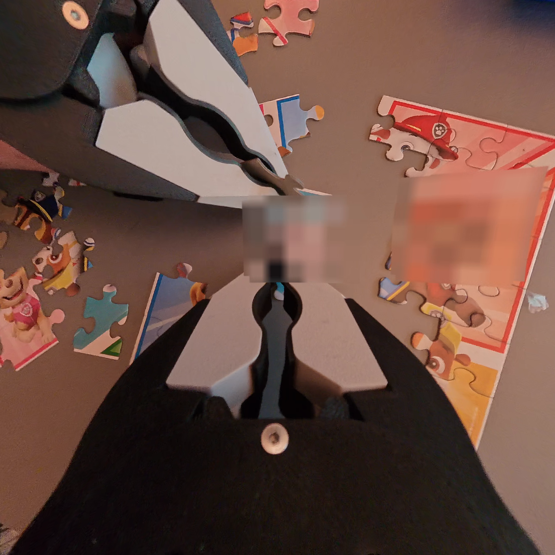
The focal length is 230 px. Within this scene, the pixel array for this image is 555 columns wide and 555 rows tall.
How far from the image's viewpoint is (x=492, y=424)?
0.436 feet

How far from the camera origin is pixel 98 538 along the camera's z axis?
0.122 feet

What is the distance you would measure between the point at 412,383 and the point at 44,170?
0.180 metres

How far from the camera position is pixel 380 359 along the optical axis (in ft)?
0.233

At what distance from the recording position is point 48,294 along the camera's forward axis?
172 mm

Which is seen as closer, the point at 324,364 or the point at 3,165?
the point at 324,364

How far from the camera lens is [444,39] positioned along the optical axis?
0.160 m

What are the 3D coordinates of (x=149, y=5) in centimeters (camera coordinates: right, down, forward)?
(-4.6, -9.7, 8.3)

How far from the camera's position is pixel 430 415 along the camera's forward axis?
57mm

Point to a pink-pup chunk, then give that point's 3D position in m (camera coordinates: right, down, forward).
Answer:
[21,324], at (-0.189, 0.035, 0.171)

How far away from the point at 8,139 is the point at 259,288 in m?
0.094

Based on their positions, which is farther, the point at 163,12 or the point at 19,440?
the point at 19,440

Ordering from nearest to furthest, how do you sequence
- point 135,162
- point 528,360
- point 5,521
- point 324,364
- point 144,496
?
1. point 144,496
2. point 324,364
3. point 135,162
4. point 528,360
5. point 5,521

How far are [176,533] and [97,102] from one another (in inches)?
4.91

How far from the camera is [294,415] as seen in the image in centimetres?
14.5

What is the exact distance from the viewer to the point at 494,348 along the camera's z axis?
137mm

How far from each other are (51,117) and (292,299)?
0.105m

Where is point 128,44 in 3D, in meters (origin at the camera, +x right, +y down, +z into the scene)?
(-0.061, -0.096, 0.095)
